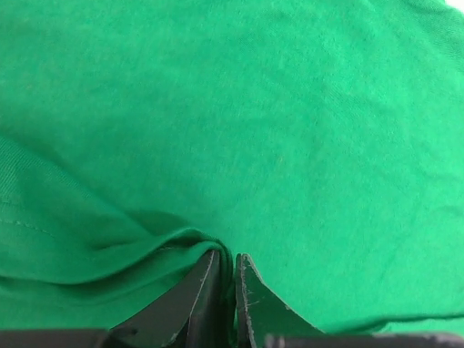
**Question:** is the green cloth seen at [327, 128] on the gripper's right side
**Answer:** Yes.

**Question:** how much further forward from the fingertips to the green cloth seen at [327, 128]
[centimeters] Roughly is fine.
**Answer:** Approximately 7 centimeters.

